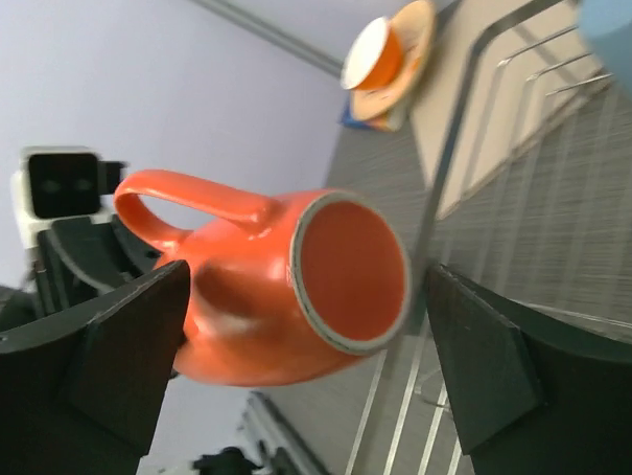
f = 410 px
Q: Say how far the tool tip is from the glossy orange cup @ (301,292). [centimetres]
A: 2.6 centimeters
